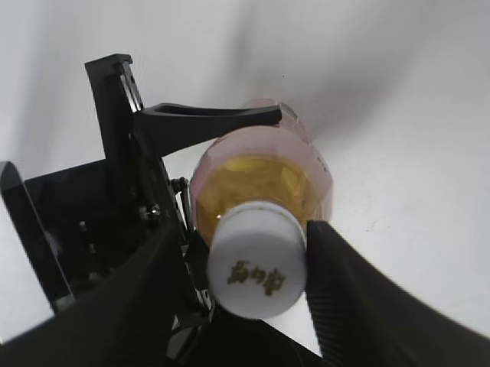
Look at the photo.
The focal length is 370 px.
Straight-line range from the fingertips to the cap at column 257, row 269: 16mm.
